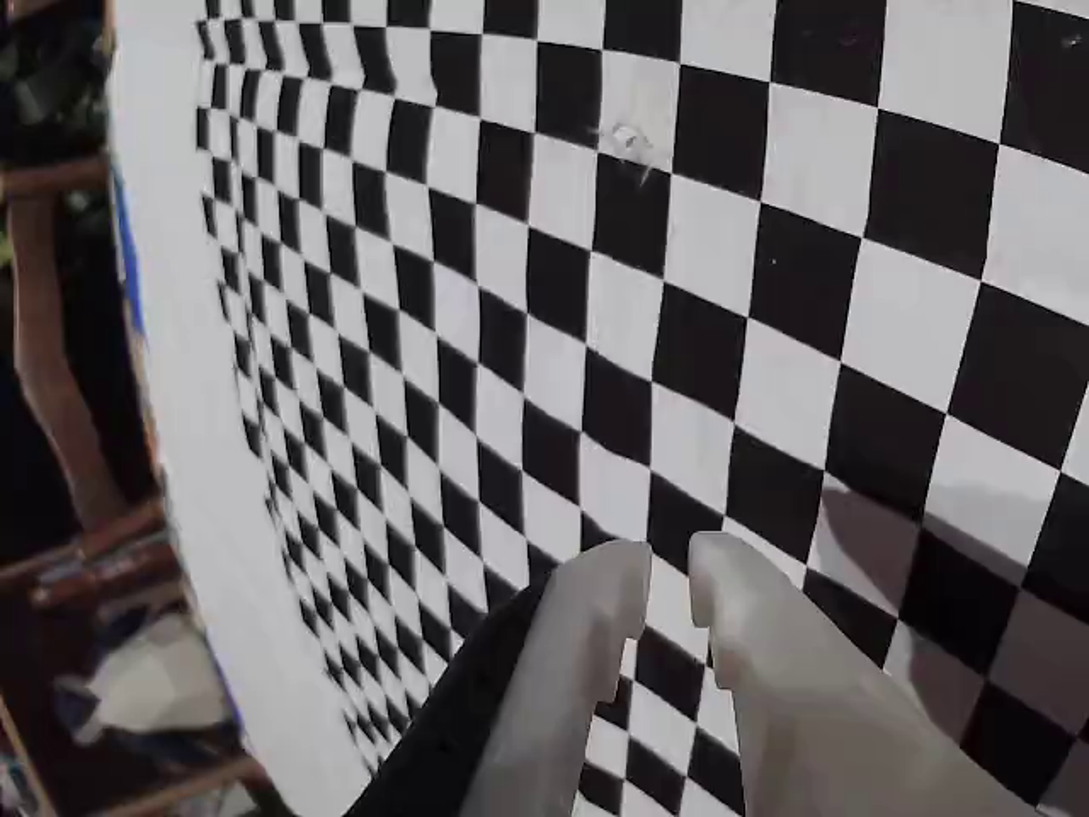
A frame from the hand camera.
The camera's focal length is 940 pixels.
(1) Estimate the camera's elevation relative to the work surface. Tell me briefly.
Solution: It's 4.6 inches up.
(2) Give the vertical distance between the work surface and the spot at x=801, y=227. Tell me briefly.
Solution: It's 0.0 inches up.
